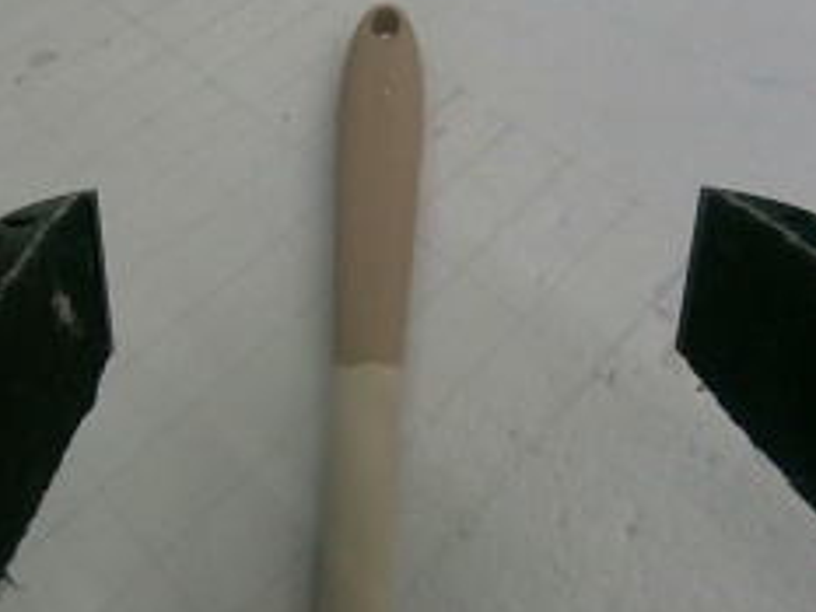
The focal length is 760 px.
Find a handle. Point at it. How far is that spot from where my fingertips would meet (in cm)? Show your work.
Where the fingertips would meet: at (375, 249), depth ≈ 11.2 cm
Handle: at (379, 127), depth ≈ 20.5 cm
Ahead = object depth - fingertip depth = 20.5 - 11.2 = 9.3 cm
Right of the fingertips ≈ 0.9 cm
Down from the fingertips ≈ -2.7 cm
Total distance = sqrt(ahead^2 + right^2 + down^2) = sqrt(9.3^2 + 0.9^2 + (-2.7)^2) = 9.7 cm
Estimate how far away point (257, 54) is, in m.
0.239
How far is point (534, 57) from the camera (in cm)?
23.2
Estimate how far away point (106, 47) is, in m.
0.245
